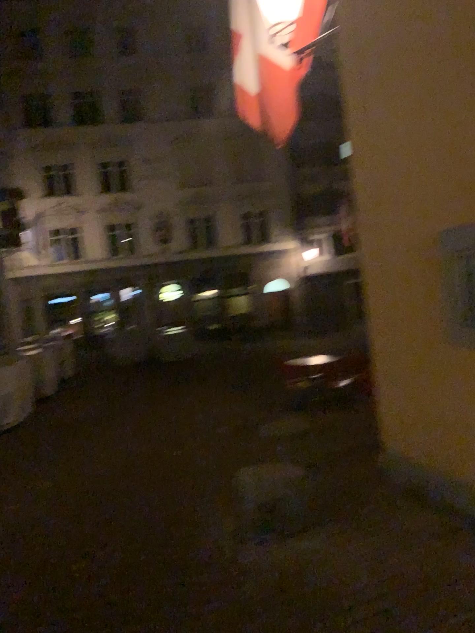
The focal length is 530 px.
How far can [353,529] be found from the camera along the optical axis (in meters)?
3.40

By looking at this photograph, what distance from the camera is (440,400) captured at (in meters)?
3.43

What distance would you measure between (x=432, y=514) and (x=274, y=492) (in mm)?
1034

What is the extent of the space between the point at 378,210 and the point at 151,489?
9.69 feet

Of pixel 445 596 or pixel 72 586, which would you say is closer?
pixel 445 596

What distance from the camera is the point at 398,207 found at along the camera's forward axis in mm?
3549

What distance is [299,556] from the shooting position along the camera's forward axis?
3146 mm

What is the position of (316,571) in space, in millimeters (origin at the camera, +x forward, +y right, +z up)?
(2957, 450, -1468)

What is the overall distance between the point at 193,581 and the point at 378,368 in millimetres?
1988

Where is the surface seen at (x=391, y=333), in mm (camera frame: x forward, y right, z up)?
(3812, 1117, -175)

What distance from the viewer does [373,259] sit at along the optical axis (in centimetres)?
392

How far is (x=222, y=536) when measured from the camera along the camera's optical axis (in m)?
3.60

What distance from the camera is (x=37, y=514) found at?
4188mm

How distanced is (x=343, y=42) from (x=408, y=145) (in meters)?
1.16

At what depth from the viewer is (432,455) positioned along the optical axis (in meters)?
3.57

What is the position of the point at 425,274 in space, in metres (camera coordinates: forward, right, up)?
(3.39, 1.22, 0.23)

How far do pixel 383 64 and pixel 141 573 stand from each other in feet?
11.8

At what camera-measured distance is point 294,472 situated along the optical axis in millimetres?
3697

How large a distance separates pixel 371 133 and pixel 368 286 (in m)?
1.11
